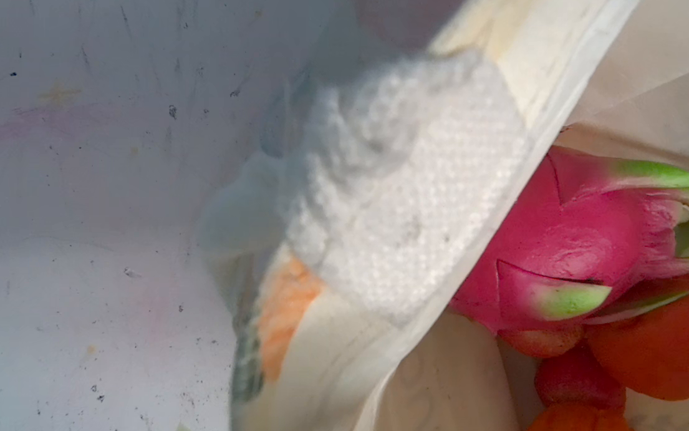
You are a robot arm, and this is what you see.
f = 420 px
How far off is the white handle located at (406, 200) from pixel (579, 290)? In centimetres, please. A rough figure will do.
14 centimetres
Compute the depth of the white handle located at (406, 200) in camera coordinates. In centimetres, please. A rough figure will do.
6 centimetres
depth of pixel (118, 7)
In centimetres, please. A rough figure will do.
29 centimetres
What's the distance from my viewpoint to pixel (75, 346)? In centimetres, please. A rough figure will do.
25 centimetres
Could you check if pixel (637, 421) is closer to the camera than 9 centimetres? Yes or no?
No
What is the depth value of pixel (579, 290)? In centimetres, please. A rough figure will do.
16 centimetres
